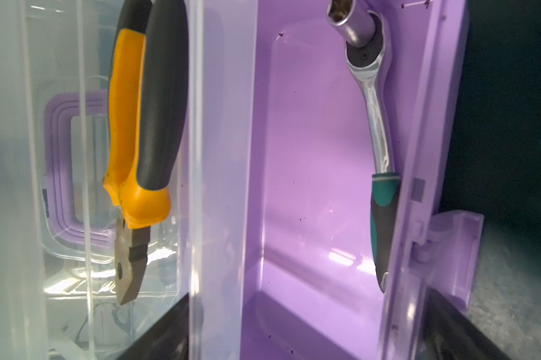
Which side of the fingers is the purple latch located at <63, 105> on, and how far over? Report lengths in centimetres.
Should be 15.9 centimetres left.
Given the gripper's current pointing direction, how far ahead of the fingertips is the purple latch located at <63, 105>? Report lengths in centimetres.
Roughly 9.9 centimetres.
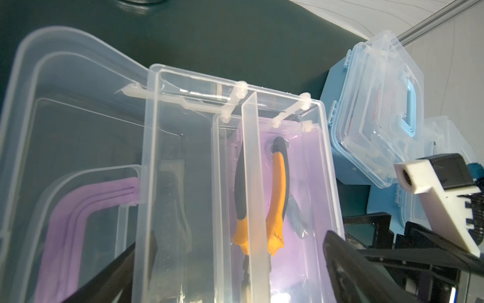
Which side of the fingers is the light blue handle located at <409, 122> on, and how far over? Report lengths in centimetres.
Should be 28.2 centimetres right.
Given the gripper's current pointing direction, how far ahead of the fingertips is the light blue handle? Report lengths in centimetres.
Roughly 20.7 centimetres.
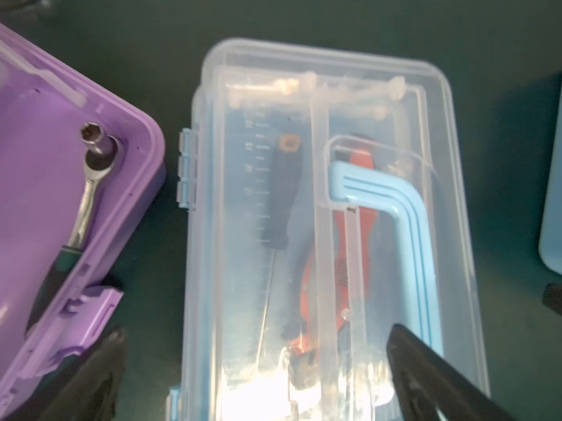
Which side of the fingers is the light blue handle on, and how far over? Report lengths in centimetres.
Should be 5.5 centimetres right.
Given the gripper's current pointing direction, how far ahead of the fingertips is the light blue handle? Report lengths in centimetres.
Roughly 6.6 centimetres.
